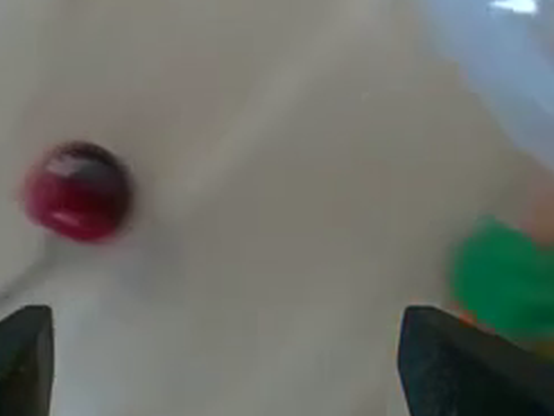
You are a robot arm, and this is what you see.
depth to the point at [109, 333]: 0.183 m.
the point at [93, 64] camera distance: 0.174 m.
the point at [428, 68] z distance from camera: 0.178 m.
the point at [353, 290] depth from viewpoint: 0.185 m.
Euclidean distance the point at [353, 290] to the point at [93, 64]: 0.084 m.
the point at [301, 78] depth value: 0.177 m.
